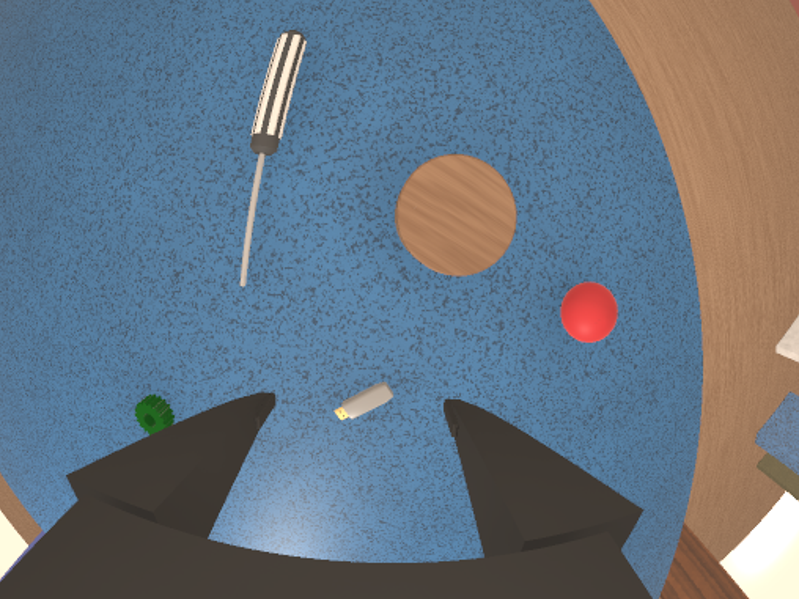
[request] How far off are the gripper fingertips from the ball at (589, 312)? [centimetres]
[reply] 13.1 centimetres
[request] Left or right: where is the cylinder at (456, 214) relative to the jaws?
[reply] Right
[request] From the wrist cam's point of view, where is the gear at (156, 411) relative to the gripper's aim, horizontally and vertically? [centimetres]
[reply] Left by 15.0 centimetres, down by 4.3 centimetres
[request] Required end-effector translation to the screwdriver at (272, 115)? [centimetres]
[reply] Left by 4.8 centimetres, up by 13.7 centimetres, forward by 4.0 centimetres
[request] tool tip to pixel (460, 2), distance please
[centimetres]
[reply] 24.2 centimetres
[request] How far in front of the tool tip does the plug at (365, 401) sit along the tool axis, ignoring sideways offset? [centimetres]
[reply] 5.4 centimetres
[request] Compared with the jaws, is pixel (305, 19) on the left or the right?
[reply] Left
